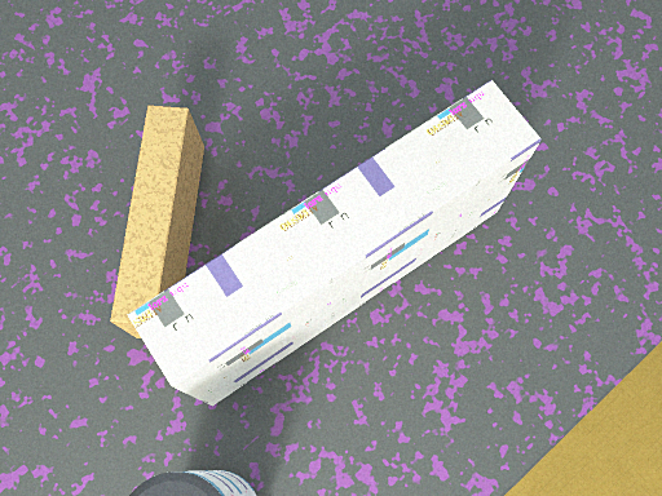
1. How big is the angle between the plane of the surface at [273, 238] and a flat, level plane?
0 deg
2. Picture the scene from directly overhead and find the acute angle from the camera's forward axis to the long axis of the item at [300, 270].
58 deg
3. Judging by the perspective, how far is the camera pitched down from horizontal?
74 deg
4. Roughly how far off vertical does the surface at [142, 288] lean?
90 deg
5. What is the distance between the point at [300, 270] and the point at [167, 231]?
4.4in
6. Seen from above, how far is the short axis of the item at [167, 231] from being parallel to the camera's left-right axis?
8 deg
